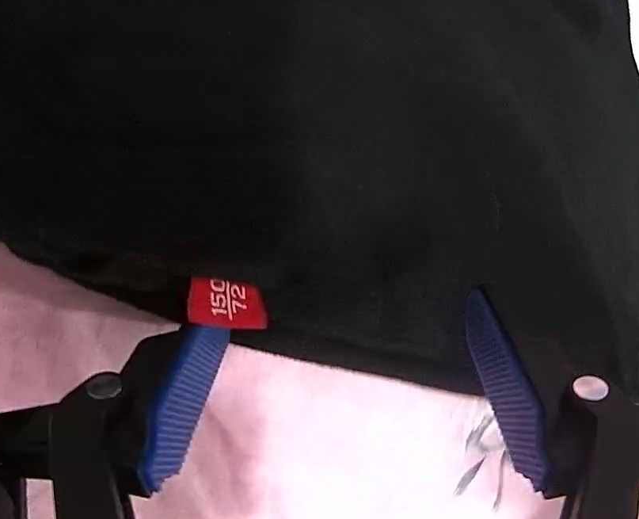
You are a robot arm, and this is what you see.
Prompt: Please report the distance between the lens and the spot at pixel (49, 420). I need it in inches. Just the number.
Response: 3.0

Prompt: What distance separates the spot at pixel (137, 422) from the camera, in inches? Just the number.
Response: 3.0

Prompt: is the spot at pixel (239, 380) closer than 3 inches to the camera
(Y/N)
Response: N

Prompt: Is the spot at pixel (106, 101) at less than 2 inches from the camera? (Y/N)
Response: N

